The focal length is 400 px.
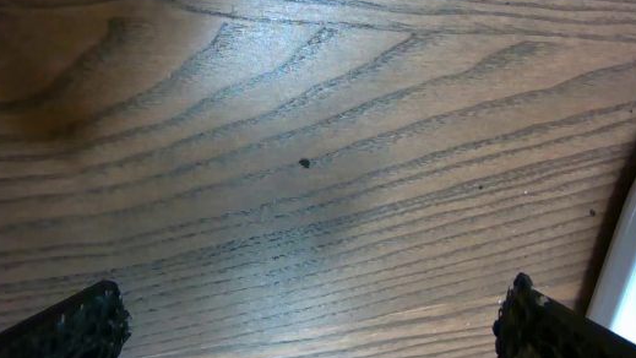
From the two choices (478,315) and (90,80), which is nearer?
(90,80)

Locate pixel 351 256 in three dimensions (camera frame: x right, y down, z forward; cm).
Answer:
(1.3, 3.1, 16.2)

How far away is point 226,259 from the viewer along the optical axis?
14.6 cm

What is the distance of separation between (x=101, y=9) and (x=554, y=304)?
0.134m

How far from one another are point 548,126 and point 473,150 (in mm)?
38

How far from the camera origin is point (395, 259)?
169 millimetres

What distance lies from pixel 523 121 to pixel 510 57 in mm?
29

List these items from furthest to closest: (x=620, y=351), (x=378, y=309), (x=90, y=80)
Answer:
(x=378, y=309), (x=90, y=80), (x=620, y=351)

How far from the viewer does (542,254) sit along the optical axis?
0.641 ft

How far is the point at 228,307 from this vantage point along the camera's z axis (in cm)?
15.3

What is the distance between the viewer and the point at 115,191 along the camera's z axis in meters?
0.127

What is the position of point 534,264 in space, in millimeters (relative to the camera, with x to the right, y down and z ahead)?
(107, 42, 196)

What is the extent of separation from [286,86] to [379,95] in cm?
3.4

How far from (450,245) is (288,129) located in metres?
0.092

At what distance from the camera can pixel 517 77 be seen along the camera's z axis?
15.6cm

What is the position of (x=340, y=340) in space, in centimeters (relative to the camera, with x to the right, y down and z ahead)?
(1.0, 7.0, 17.6)

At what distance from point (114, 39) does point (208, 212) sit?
61mm

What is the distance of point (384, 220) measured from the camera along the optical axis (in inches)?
6.32

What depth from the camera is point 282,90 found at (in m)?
0.131

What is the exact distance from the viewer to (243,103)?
0.129m

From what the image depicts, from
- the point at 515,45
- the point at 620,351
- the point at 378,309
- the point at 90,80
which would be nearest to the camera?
the point at 620,351

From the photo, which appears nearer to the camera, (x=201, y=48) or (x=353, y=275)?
(x=201, y=48)

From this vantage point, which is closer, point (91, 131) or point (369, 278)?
point (91, 131)
